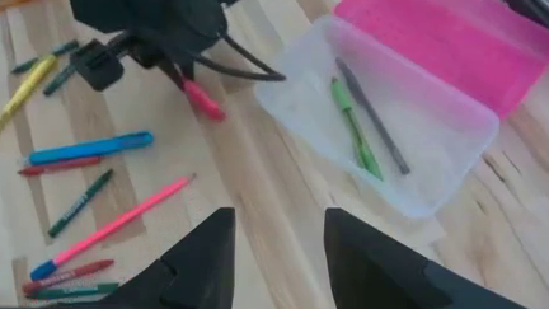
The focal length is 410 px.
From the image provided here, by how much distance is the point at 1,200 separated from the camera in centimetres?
40.9

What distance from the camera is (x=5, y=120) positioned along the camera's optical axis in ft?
1.465

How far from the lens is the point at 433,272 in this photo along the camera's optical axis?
0.072 meters

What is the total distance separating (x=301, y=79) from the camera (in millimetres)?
469

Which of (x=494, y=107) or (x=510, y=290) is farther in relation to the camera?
(x=494, y=107)

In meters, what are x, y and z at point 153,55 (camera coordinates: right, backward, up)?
(-0.117, -0.387, 0.095)

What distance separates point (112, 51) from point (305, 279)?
0.903 feet

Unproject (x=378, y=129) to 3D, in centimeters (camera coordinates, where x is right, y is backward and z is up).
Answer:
(10.7, -44.2, 2.7)

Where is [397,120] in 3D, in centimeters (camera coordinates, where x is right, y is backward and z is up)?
(12.8, -44.8, 3.6)

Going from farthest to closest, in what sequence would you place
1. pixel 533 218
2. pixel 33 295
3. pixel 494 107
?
1. pixel 494 107
2. pixel 533 218
3. pixel 33 295

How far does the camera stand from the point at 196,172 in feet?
1.395

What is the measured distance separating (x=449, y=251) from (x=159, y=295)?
1.265 feet

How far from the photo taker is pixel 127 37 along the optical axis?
37.6 centimetres

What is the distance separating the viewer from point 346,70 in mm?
473

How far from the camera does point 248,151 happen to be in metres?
0.436

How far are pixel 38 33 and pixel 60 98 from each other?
0.112 meters

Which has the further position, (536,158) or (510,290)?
(536,158)

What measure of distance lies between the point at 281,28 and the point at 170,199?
9.74 inches

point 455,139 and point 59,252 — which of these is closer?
point 59,252

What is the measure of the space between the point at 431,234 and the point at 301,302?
13.9 cm

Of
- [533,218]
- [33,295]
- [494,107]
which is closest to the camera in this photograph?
[33,295]

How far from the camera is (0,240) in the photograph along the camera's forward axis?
1.281 ft

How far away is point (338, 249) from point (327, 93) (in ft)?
1.247
